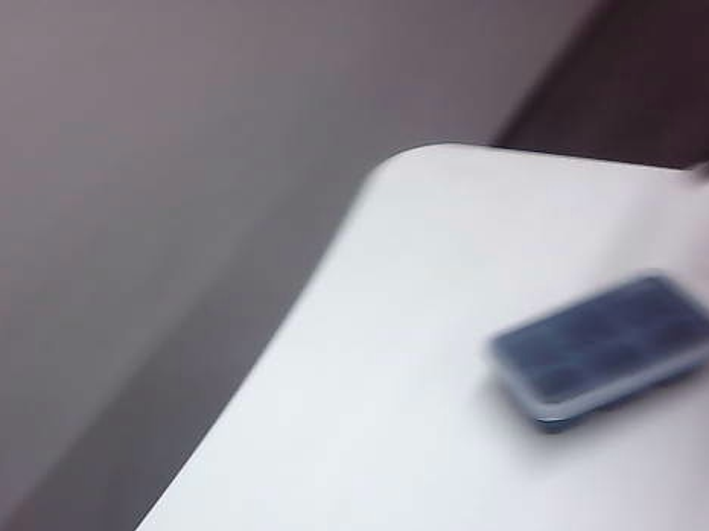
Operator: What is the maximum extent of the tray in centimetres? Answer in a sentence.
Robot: The true length of the tray, not its pixel size, is 11.9 cm.
